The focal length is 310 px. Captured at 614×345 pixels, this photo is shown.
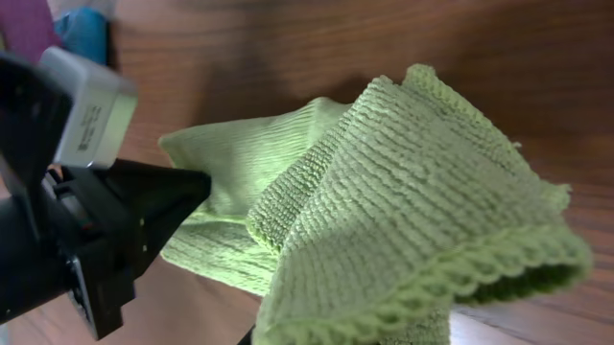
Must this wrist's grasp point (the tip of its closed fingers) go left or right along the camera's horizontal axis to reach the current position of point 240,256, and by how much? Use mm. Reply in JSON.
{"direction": "left", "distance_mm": 40}

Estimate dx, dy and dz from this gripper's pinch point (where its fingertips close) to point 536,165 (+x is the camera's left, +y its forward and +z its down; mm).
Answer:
(-90, 25, -37)

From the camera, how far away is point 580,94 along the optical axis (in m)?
0.111

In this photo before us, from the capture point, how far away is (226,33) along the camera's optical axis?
21.8 centimetres

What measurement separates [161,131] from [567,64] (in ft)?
0.903

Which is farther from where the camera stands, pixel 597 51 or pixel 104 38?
pixel 104 38

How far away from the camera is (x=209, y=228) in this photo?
218mm

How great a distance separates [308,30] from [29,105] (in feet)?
0.446

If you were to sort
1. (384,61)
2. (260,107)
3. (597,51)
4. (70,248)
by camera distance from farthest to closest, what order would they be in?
(260,107), (384,61), (70,248), (597,51)

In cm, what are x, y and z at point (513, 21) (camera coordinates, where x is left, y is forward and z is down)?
(-8.3, 12.1, -5.9)

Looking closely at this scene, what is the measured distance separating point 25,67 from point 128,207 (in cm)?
7.1

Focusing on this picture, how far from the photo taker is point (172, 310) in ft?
0.922

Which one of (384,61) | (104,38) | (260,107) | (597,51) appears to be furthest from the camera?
(104,38)

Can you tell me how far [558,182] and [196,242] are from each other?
0.205 meters

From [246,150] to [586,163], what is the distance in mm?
160

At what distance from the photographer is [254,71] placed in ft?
0.672

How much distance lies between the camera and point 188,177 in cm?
20.9

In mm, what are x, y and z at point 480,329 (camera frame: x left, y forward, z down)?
(-76, 134, 69)

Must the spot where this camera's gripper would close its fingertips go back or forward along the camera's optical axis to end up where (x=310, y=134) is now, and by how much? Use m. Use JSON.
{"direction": "forward", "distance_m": 0.066}

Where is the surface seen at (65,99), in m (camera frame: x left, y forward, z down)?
(0.091, 0.118, -0.028)

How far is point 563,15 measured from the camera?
0.370ft

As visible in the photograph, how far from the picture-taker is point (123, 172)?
180 millimetres

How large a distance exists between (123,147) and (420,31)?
0.987 feet

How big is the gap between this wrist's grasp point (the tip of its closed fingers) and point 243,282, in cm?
11.3

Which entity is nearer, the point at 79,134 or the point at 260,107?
the point at 79,134

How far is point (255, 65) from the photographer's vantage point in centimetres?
20.4
